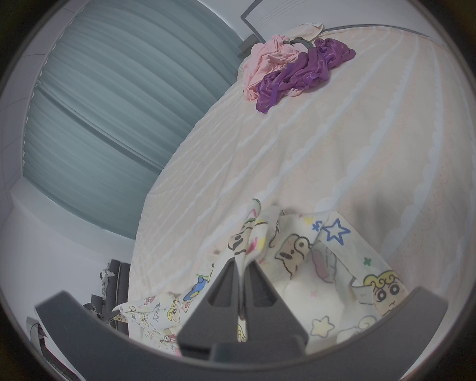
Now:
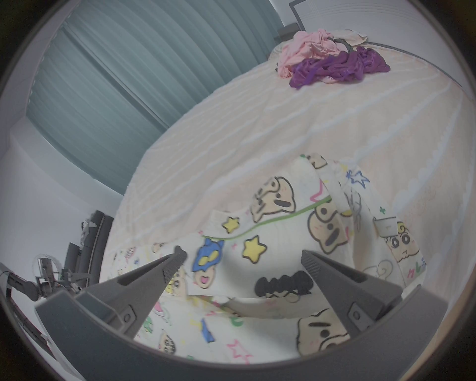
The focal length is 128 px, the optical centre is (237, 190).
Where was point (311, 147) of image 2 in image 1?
[284, 193]
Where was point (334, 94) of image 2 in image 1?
[302, 110]
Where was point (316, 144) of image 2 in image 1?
[290, 188]
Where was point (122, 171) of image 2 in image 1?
[129, 218]
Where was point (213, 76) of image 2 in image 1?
[192, 110]
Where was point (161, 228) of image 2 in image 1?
[170, 284]
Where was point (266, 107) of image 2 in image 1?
[238, 143]
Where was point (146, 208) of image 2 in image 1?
[155, 262]
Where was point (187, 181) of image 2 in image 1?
[183, 236]
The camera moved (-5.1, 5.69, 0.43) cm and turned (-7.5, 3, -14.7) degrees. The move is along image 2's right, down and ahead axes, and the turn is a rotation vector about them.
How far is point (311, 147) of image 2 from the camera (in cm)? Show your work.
Match in image 1: (284, 193)
Lens distortion: too large to triangulate
Depth ≈ 16.2 cm
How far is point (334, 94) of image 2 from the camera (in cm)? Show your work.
Match in image 1: (302, 110)
Lens distortion: too large to triangulate
Depth ≈ 19.0 cm
